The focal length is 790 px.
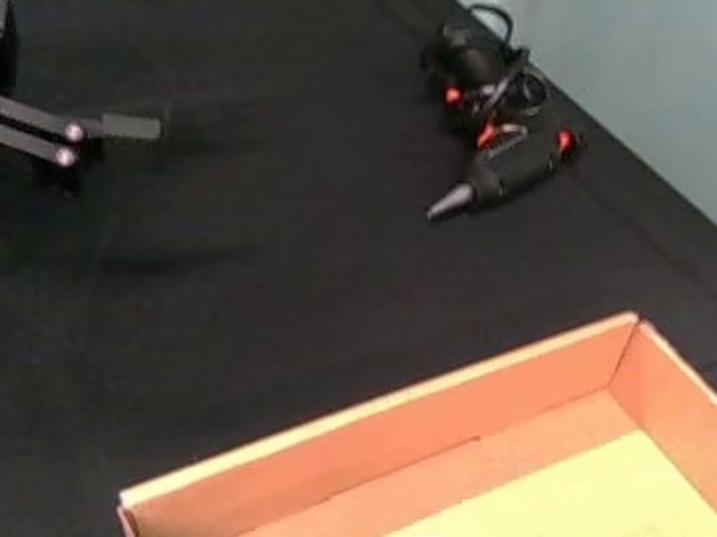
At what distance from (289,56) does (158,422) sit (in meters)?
0.295

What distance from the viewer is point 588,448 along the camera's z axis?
30.0 cm

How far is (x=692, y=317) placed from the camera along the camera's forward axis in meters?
0.367

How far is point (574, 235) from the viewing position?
405 mm

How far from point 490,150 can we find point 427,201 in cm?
4.3

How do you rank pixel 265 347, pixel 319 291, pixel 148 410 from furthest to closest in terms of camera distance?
pixel 319 291 → pixel 265 347 → pixel 148 410

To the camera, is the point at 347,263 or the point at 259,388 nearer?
the point at 259,388

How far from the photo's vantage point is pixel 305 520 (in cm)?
26.4

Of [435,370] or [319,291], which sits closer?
[435,370]

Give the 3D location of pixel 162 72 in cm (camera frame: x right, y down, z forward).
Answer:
(-11.6, -11.5, 48.4)

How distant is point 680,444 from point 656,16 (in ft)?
2.056

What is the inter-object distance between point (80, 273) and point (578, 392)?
0.717 ft

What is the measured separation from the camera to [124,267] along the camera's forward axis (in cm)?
35.3

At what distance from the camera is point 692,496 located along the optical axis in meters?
0.288

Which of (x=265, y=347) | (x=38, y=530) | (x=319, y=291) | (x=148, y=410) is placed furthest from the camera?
(x=319, y=291)

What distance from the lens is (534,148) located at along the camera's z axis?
425mm

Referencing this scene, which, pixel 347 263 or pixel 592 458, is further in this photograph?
pixel 347 263

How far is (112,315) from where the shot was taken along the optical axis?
331 millimetres

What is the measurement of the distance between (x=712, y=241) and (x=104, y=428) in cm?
31.7

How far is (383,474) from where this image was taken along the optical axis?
28.0 centimetres

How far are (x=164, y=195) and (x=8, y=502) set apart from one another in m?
0.177

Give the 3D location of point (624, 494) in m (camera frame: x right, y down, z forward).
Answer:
(0.101, 0.085, 0.285)

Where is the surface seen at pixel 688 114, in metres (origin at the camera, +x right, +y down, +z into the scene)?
(0.332, -0.155, 0.788)
